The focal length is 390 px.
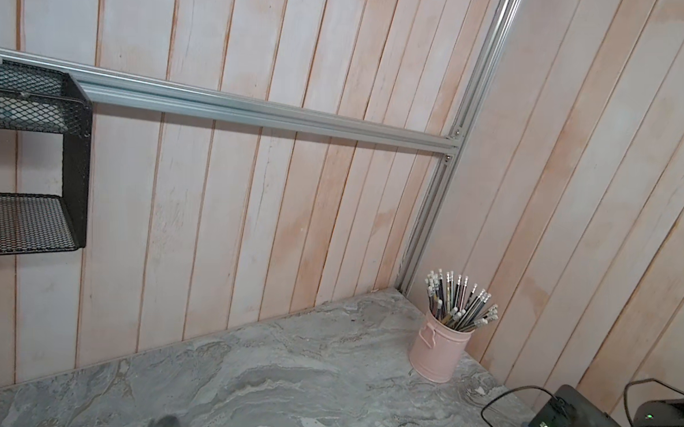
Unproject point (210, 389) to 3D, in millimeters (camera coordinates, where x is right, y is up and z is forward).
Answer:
(-186, -237, 581)

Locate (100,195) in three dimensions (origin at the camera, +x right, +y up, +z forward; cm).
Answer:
(-29.4, 2.1, 50.5)

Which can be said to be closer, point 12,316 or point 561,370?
point 12,316

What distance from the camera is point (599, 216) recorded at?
673mm

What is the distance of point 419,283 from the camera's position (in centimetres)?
95.9

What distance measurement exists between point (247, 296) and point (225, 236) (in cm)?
13.1

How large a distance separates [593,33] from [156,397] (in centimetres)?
90.3

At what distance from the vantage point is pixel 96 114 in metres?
0.467

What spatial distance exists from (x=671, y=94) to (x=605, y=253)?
0.890 feet

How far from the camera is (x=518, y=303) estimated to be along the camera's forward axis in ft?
2.584

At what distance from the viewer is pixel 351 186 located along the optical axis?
76.0 centimetres

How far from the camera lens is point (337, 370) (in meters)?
0.672

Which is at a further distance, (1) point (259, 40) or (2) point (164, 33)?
(1) point (259, 40)

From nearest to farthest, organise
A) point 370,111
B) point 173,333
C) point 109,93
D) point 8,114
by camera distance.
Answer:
point 8,114
point 109,93
point 173,333
point 370,111

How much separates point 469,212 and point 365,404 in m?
0.453

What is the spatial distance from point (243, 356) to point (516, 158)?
63.1 centimetres

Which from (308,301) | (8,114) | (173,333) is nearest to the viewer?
(8,114)

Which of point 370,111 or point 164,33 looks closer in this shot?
point 164,33

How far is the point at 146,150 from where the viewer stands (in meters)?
0.514

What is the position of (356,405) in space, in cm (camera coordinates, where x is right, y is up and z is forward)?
(2.5, -28.6, 62.1)

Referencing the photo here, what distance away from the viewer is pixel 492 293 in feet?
2.725

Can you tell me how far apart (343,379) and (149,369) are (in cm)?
29.1

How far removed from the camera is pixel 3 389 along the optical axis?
0.512 metres
